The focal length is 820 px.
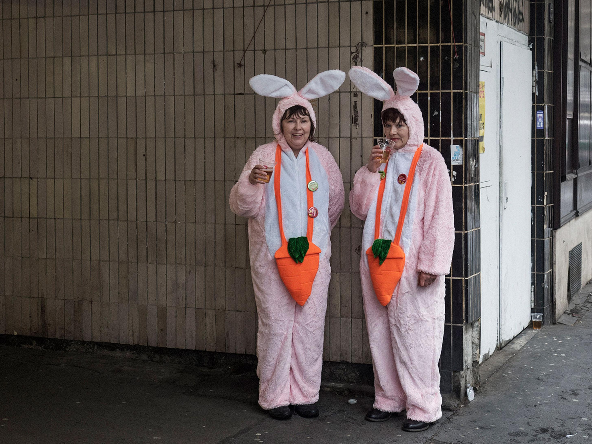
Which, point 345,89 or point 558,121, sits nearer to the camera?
point 345,89

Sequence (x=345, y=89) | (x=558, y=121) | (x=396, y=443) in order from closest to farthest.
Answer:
1. (x=396, y=443)
2. (x=345, y=89)
3. (x=558, y=121)

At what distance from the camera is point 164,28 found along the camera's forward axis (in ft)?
20.3

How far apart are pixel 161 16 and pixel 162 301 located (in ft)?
7.15

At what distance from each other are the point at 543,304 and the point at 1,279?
492 cm

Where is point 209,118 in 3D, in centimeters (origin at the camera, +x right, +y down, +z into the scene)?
(-64, -77, 609)

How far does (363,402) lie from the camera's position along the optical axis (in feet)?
18.2

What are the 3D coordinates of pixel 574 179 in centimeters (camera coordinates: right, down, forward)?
(295, -45, 884)

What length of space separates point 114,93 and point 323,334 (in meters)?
2.58

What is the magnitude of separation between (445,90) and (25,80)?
3438mm

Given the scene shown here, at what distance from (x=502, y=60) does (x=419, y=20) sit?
152 centimetres

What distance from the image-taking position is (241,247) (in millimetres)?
6079

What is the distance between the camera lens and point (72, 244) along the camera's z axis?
6566 mm

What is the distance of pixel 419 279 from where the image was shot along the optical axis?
4990 mm

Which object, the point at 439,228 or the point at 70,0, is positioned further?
the point at 70,0

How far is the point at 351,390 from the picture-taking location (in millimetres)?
5700

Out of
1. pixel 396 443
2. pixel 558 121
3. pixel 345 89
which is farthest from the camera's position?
pixel 558 121

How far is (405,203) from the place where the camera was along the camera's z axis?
5.00 meters

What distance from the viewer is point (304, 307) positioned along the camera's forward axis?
522 centimetres

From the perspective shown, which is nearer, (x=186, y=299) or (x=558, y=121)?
(x=186, y=299)

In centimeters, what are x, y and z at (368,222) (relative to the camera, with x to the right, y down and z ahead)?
(45, 0, 510)

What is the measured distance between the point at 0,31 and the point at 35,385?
293 cm

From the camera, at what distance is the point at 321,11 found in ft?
18.7
